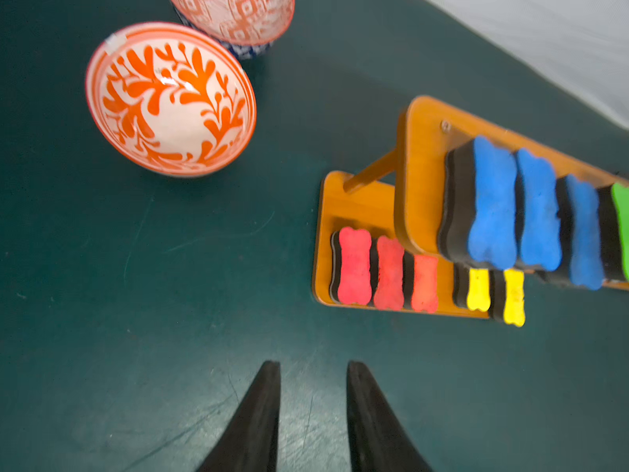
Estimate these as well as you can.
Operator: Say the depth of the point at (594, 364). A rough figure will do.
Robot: about 421 mm
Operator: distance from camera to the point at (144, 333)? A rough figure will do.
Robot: about 217 mm
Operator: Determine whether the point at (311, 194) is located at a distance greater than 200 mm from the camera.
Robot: yep
